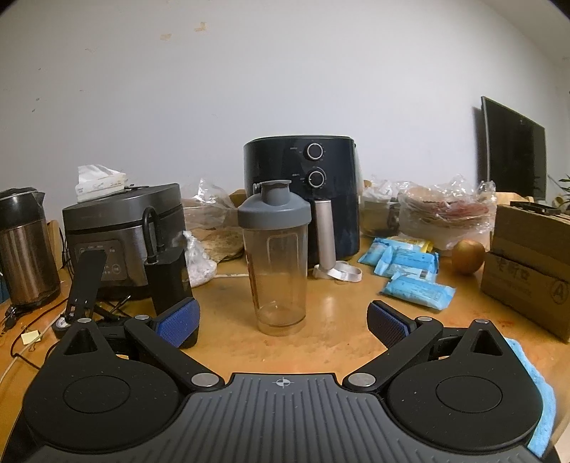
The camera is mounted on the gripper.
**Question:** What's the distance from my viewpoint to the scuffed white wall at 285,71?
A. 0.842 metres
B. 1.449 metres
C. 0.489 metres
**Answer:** A.

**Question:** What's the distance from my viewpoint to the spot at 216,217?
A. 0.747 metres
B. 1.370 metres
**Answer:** A.

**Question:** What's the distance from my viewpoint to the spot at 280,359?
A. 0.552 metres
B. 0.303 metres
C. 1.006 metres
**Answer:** B.

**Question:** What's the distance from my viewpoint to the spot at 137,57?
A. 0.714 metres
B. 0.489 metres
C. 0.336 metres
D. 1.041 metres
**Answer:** A.

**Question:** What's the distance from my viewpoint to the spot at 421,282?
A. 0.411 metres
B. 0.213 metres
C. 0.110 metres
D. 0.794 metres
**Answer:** A.

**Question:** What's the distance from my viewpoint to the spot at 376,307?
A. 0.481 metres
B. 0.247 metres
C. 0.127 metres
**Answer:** C.

